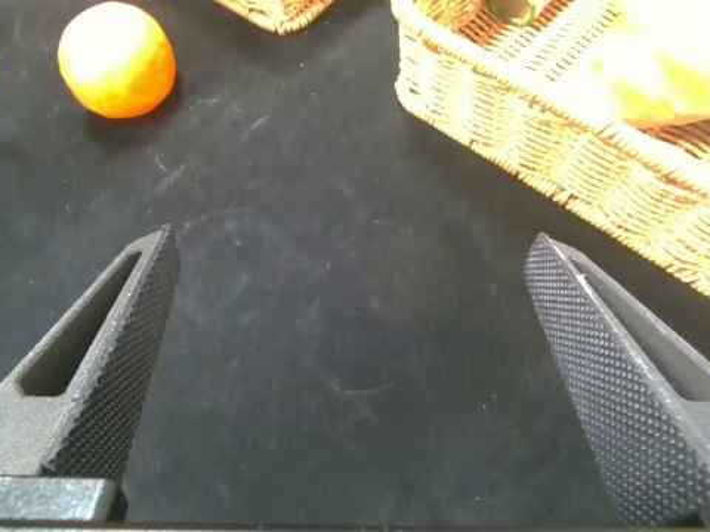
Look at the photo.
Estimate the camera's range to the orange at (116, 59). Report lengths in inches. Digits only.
11.4
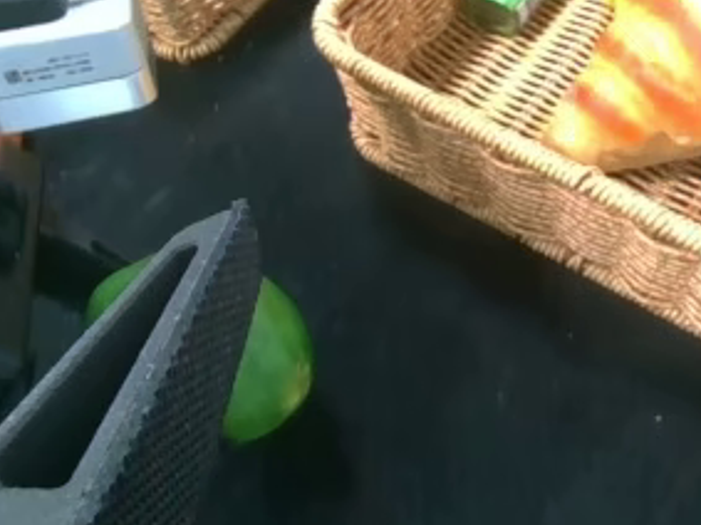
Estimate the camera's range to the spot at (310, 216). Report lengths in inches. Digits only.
14.1
